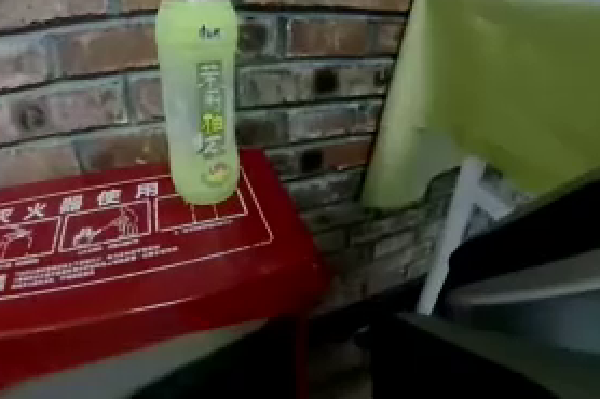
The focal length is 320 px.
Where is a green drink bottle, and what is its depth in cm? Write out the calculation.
Location: (197, 74)
Endpoints: (160, 72), (236, 72)
Apparent size = 236 - 160 = 76 px
Physical size ~ 5.9 cm
Depth = focal length * physical size / apparent size = 320 * 5.9 / 76 = 24.8 cm
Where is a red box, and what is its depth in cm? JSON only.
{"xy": [111, 262], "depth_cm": 22.9}
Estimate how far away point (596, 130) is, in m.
0.23
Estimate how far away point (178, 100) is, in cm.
24.2
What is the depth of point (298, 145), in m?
0.44
